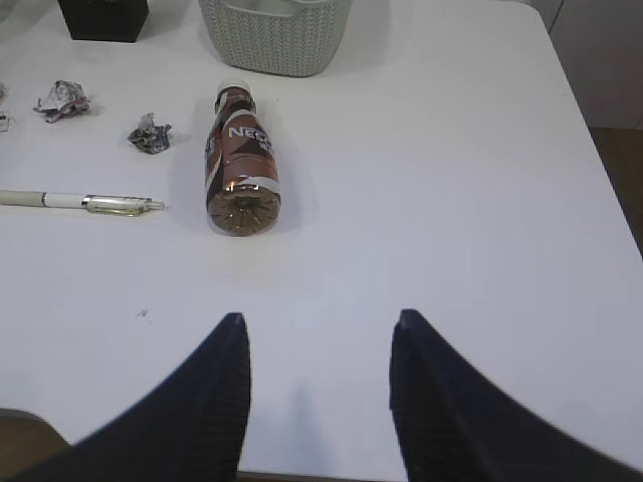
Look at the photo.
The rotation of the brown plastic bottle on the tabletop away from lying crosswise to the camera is 82°.
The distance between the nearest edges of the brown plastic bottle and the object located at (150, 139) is 2 inches.
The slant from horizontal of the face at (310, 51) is 77°.
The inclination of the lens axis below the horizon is 54°.
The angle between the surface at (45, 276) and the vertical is 90°.
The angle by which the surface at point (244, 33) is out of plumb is 10°.
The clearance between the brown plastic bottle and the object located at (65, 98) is 5 inches.
